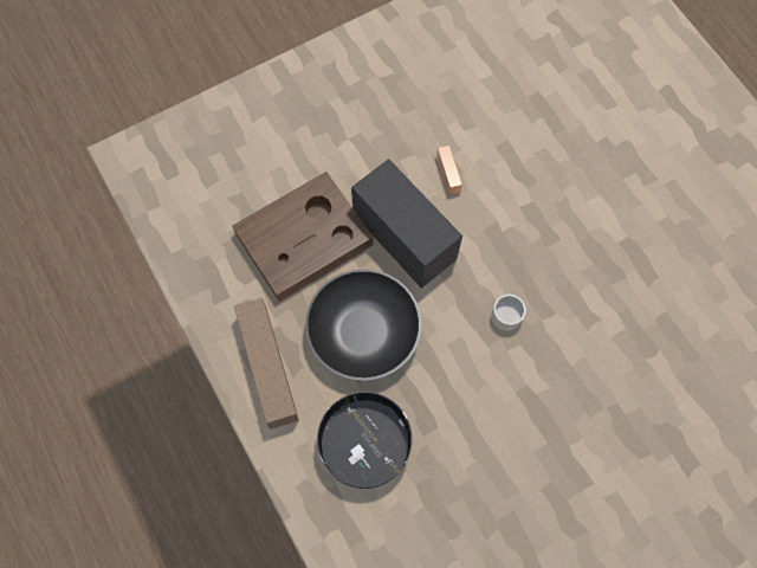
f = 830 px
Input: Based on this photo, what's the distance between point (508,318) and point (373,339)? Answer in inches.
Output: 6.8
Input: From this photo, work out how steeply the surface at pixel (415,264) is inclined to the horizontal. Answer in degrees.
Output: 89
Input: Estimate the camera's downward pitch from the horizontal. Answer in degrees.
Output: 70
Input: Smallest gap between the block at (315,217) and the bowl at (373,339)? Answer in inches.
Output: 0.9
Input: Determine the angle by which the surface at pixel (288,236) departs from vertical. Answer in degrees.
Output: 90
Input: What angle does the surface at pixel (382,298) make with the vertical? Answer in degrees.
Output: 58
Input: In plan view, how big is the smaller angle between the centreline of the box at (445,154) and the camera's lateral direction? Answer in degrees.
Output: 75
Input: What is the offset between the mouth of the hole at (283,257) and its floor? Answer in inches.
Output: 0.6
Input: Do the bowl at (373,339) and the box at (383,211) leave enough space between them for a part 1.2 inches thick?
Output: no
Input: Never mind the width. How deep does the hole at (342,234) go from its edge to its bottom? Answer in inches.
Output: 0.6
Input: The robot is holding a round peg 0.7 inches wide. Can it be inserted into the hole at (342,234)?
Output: yes
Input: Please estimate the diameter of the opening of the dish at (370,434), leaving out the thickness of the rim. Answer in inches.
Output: 4.3
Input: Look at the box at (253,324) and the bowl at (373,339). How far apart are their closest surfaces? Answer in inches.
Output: 1.5
